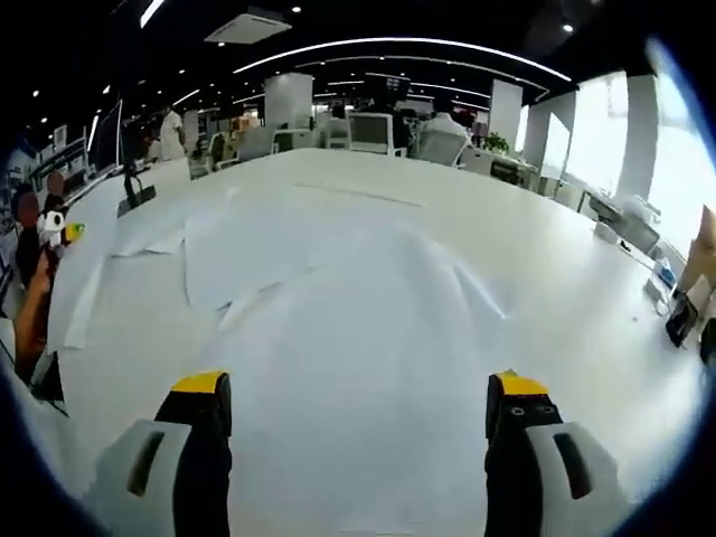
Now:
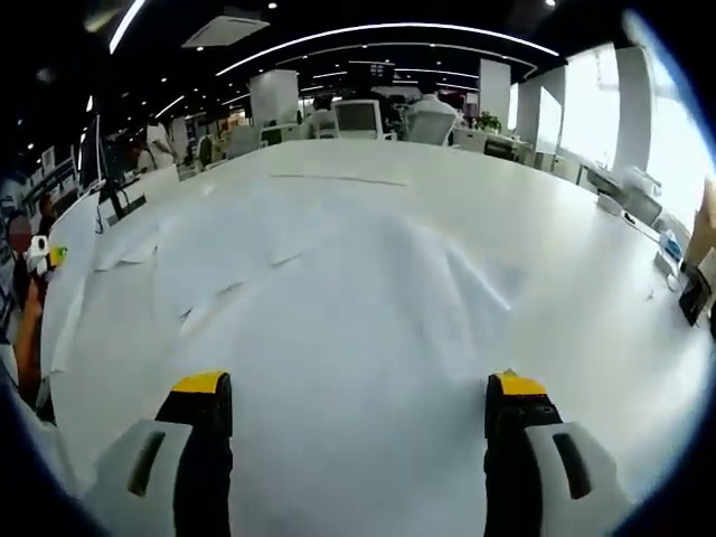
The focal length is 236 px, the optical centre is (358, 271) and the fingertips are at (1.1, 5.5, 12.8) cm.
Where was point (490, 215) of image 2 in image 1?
[495, 237]
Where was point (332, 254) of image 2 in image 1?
[354, 264]
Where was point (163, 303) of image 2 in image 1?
[196, 296]
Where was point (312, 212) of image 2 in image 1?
[335, 223]
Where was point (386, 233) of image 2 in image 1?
[401, 248]
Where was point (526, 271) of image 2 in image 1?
[523, 288]
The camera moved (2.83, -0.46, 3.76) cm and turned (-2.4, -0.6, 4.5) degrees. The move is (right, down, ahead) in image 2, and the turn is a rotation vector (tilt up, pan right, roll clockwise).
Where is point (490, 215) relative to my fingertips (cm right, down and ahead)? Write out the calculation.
Match in image 1: (495, 237)
Lens distortion: too large to triangulate
Depth ≈ 28.1 cm
Right of the camera ≈ 18.1 cm
Down from the camera ≈ -7.8 cm
From the fingertips = (right, down, depth) − fingertips = (18.1, -7.8, 28.1) − (1.1, 5.5, 12.8) = (17.0, -13.3, 15.3) cm
Is that point where the fingertips would close? no
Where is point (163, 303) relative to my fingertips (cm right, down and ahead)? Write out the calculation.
Match in image 1: (196, 296)
Lens distortion: too large to triangulate
Depth ≈ 16.3 cm
Right of the camera ≈ -18.2 cm
Down from the camera ≈ 3.0 cm
From the fingertips = (right, down, depth) − fingertips = (-18.2, 3.0, 16.3) − (1.1, 5.5, 12.8) = (-19.3, -2.5, 3.5) cm
Is that point where the fingertips would close? no
